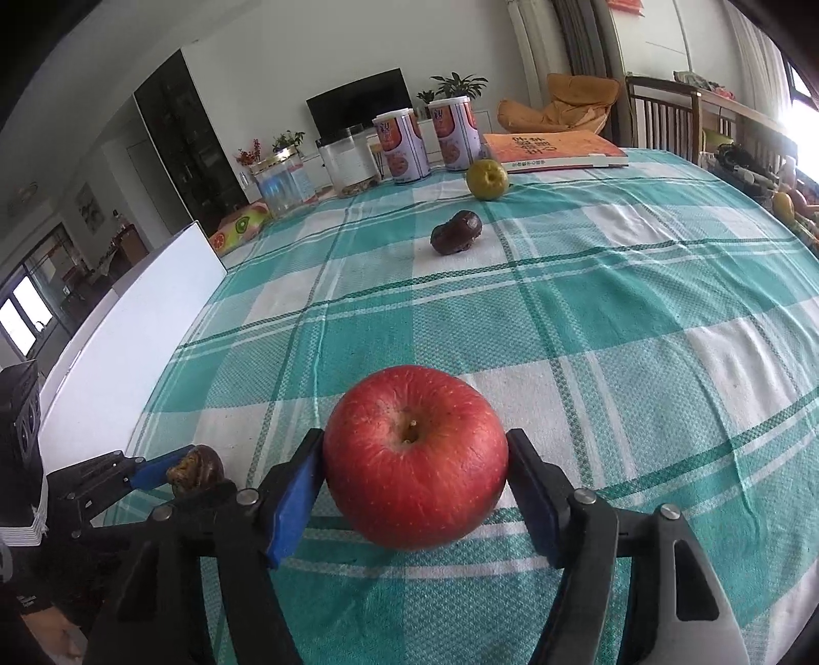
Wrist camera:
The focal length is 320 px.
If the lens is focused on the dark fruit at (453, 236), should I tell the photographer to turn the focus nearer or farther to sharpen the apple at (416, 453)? nearer
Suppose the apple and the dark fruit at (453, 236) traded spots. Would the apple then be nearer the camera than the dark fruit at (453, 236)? no
